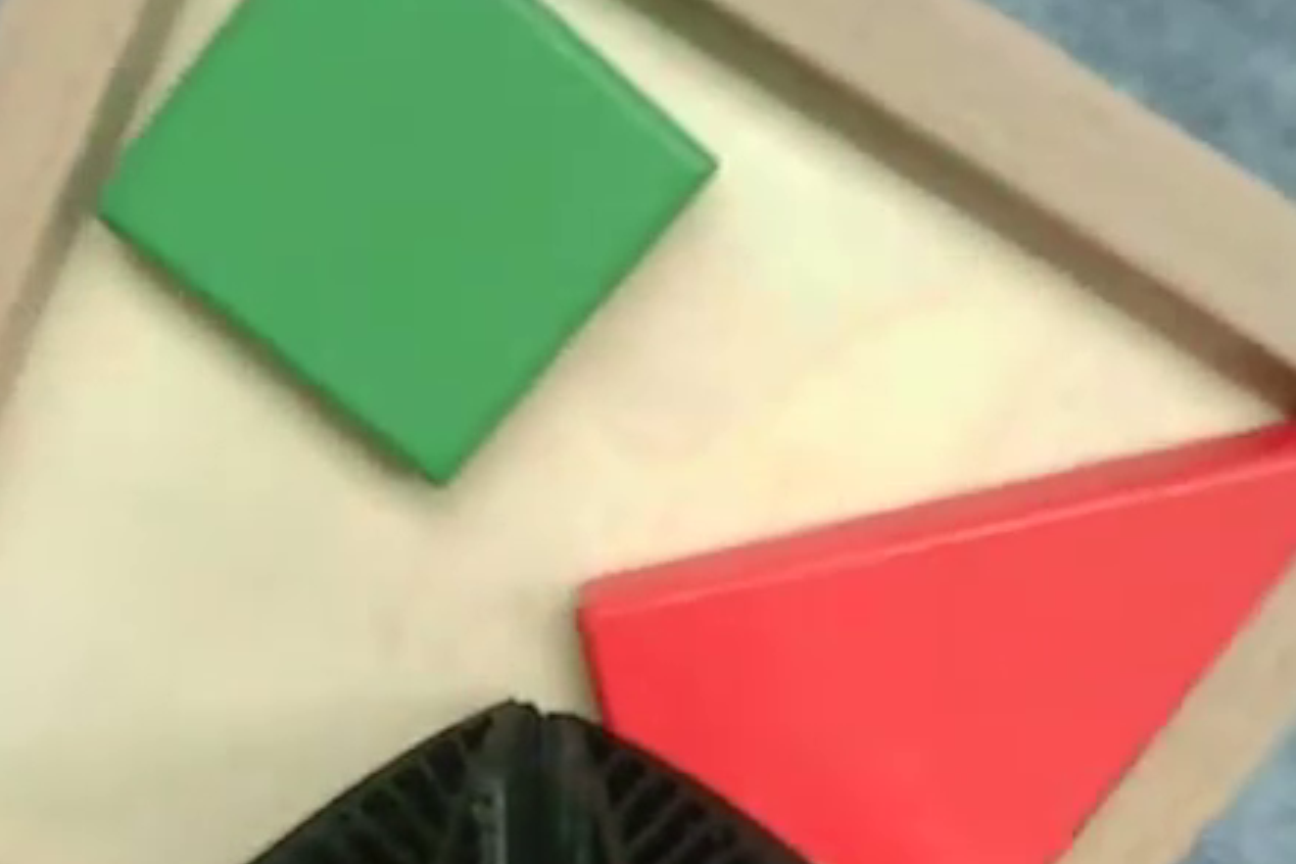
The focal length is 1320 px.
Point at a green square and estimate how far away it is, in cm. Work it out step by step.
Location: (398, 174)
Opposite edges: (226, 24), (584, 315)
Span in the image = sqrt((584 - 226)^2 + (315 - 24)^2) = 461 px
Real span: about 3.4 cm
Depth = focal length * real span / span in the image = 1320 * 3.4 / 461 = 9.7 cm
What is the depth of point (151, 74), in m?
0.107
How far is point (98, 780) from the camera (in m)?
0.123
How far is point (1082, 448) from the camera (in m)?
0.115
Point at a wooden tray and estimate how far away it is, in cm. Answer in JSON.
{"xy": [95, 606], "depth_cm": 11.9}
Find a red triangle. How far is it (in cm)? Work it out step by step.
Location: (918, 689)
Opposite edges: (974, 496), (1057, 856)
Span in the image = sqrt((1057 - 974)^2 + (856 - 496)^2) = 369 px
Real span: about 3.4 cm
Depth = focal length * real span / span in the image = 1320 * 3.4 / 369 = 12.2 cm
